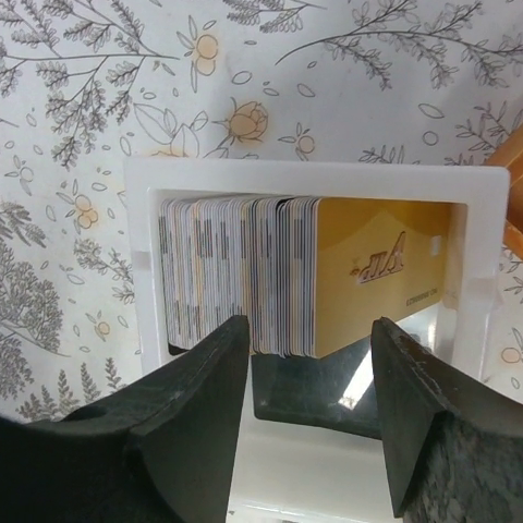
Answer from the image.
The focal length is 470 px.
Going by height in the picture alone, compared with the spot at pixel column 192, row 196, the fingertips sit lower.
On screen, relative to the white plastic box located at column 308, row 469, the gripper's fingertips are higher.
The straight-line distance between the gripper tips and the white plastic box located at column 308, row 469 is 12.2 centimetres.
